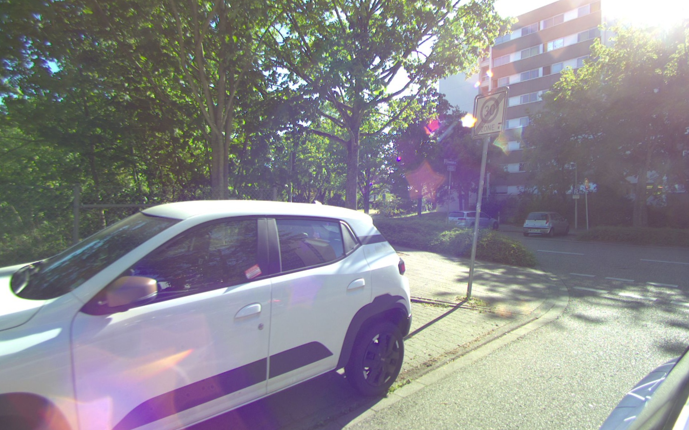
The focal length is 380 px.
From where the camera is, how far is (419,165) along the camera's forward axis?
3976 centimetres

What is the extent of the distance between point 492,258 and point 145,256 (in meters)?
9.36

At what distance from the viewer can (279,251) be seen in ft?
12.6

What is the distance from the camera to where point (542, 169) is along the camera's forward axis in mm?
30885

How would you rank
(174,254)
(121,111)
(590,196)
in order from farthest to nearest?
(590,196) > (121,111) > (174,254)

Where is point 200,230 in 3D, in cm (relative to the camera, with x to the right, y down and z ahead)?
(-85, 8, 219)

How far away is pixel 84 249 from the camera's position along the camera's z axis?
2.27m

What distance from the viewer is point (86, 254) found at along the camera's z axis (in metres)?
2.14

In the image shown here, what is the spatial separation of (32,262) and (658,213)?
32719 mm

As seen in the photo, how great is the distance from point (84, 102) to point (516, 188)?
5132 cm

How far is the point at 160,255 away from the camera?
3109mm

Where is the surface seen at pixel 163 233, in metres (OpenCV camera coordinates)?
(-1.00, 0.10, 2.05)

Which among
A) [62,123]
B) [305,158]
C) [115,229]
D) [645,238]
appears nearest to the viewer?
[115,229]

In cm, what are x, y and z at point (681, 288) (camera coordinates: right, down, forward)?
(621, 131, 704)

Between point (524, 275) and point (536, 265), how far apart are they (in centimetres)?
174

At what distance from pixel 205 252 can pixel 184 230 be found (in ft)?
3.91

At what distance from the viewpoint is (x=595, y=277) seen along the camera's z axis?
8161mm

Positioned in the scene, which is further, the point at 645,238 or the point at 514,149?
the point at 514,149

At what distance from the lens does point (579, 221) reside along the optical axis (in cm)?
2576

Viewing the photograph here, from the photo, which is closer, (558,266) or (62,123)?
(62,123)

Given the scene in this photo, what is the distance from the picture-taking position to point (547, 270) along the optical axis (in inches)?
358

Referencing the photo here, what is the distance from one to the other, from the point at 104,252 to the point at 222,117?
16.0 ft

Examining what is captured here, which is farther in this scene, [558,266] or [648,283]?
[558,266]
